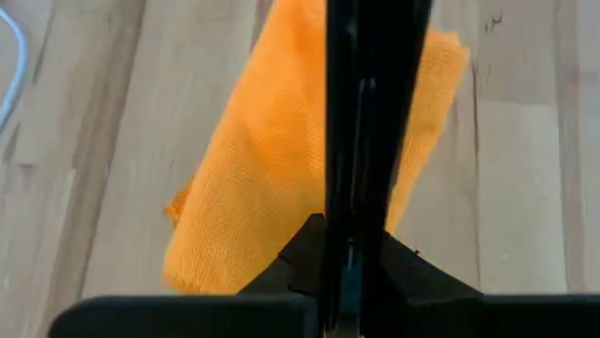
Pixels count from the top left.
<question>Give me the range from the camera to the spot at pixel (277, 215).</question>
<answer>14.2 cm</answer>
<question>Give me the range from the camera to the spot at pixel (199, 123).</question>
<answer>18.4 cm</answer>
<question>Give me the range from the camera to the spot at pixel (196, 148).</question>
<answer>18.1 cm</answer>
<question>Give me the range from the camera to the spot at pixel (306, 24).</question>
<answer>15.1 cm</answer>
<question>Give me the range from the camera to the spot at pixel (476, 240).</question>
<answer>16.1 cm</answer>
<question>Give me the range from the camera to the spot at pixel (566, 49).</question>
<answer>17.9 cm</answer>
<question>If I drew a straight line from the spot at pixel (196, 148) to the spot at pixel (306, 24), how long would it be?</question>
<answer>8.6 cm</answer>
